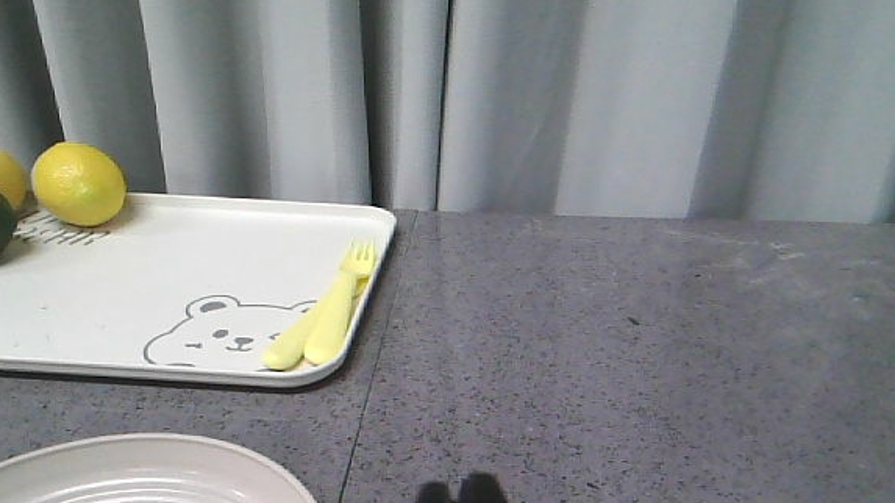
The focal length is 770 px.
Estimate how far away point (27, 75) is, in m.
0.696
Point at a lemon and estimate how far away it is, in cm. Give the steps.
Location: (77, 180)
Endpoints: (61, 219), (96, 149)
Size in pixels = sqrt((96 - 61)**2 + (219 - 149)**2) = 78 px
Actual size ~ 6.3 cm
Depth = focal length * actual size / size in pixels = 770 * 6.3 / 78 = 62.2 cm
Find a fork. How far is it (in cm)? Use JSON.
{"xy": [327, 336], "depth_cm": 48.1}
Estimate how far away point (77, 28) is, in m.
0.665
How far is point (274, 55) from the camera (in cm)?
65.0
